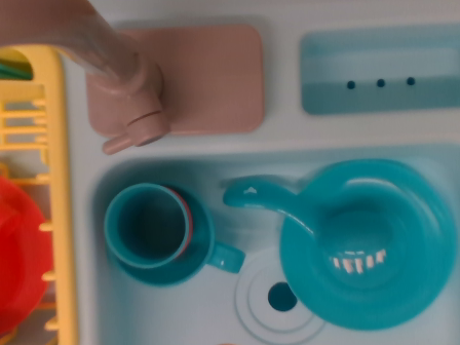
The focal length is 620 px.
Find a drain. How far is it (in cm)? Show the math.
Position in the image: (271, 312)
Edge pixels: (242, 324), (291, 291)
Apparent span = √((291 - 242)² + (324 - 291)²) = 59 px
Physical span ≈ 3.6 cm
Depth = focal length · physical span / apparent span = 620 · 3.6 / 59 = 37.8 cm
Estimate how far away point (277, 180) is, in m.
0.371
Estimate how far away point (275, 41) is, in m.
0.308
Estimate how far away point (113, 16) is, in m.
0.314
